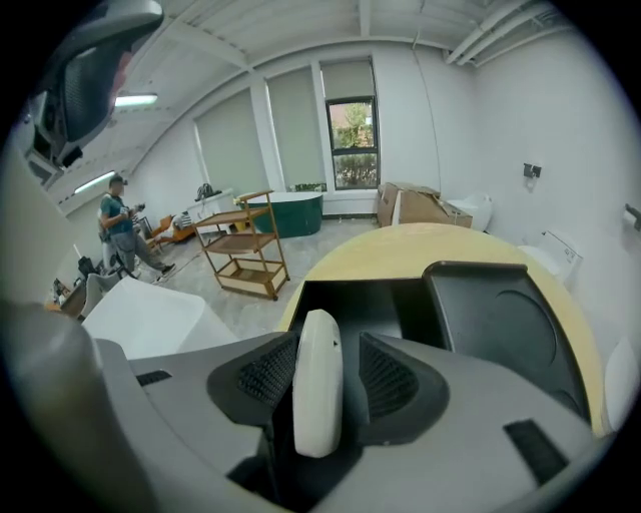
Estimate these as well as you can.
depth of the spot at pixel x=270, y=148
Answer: 239.6 centimetres
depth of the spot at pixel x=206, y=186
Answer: 256.5 centimetres
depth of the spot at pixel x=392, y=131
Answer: 189.9 centimetres
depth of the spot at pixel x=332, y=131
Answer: 224.9 centimetres
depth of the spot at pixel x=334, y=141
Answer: 235.4 centimetres
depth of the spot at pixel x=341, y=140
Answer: 232.8 centimetres
